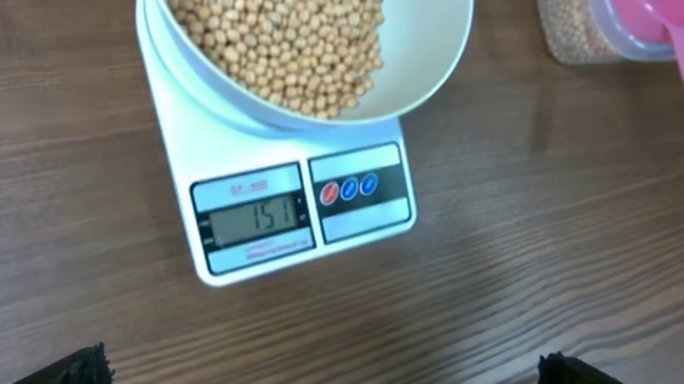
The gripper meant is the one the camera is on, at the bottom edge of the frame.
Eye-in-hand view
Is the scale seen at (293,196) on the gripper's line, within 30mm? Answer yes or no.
no
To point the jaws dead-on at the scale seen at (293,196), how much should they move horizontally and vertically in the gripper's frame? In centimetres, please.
left: 2.7 / down: 4.5
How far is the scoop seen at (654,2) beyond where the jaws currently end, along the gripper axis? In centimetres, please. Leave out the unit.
33.5
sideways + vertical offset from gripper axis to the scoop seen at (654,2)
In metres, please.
right: 0.255 / up: 0.062
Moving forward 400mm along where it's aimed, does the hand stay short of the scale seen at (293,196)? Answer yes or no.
no
